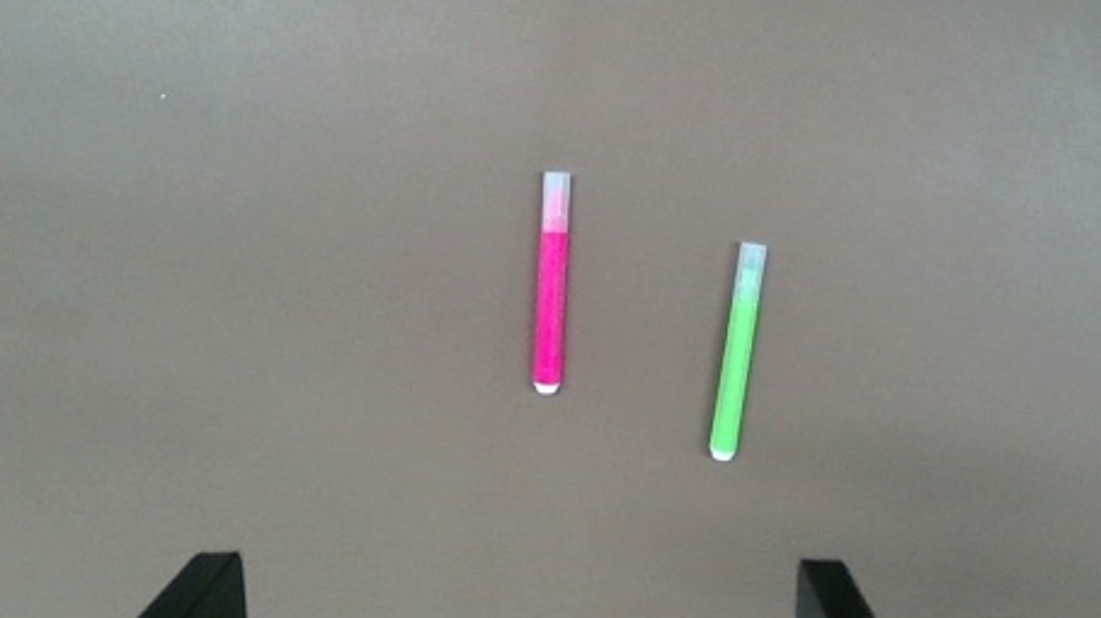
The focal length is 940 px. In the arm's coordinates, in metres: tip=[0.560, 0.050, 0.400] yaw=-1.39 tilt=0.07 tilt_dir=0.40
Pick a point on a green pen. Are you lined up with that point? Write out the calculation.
Green pen: pixel (750, 255)
Where the gripper would land: (578, 305)
Offset right in the picture ≈ 0.102 m
Offset up in the picture ≈ 0.029 m
Picture right, in the arm's axes = (cos(yaw), sin(yaw)) = (cos(-1.39), sin(-1.39)) = (0.180, -0.984)
Picture up, in the arm's axes = (-sin(yaw), cos(yaw)) = (0.984, 0.180)
Move = offset right × picture right + offset up × picture up = 0.102 × (0.180, -0.984) + 0.029 × (0.984, 0.180) = (0.047, -0.095) m
Target = tip + move = (0.560, 0.050) + (0.047, -0.095) = (0.607, -0.045) m
Distance to move = √(0.047² + (-0.095)²) = 0.106 m
Lined up (within 0.02 m)? 0.106 ≥ 0.02, so no
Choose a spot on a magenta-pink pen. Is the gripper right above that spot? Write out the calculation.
Magenta-pink pen: pixel (556, 182)
Where the gripper would land: (578, 305)
Offset right in the picture ≈ -0.012 m
Offset up in the picture ≈ 0.074 m
Picture right, in the arm's axes = (cos(yaw), sin(yaw)) = (cos(-1.39), sin(-1.39)) = (0.180, -0.984)
Picture up, in the arm's axes = (-sin(yaw), cos(yaw)) = (0.984, 0.180)
Move = offset right × picture right + offset up × picture up = -0.012 × (0.180, -0.984) + 0.074 × (0.984, 0.180) = (0.071, 0.025) m
Target = tip + move = (0.560, 0.050) + (0.071, 0.025) = (0.631, 0.075) m
Distance to move = √(0.071² + 0.025²) = 0.075 m
Lined up (within 0.02 m)? 0.075 ≥ 0.02, so no
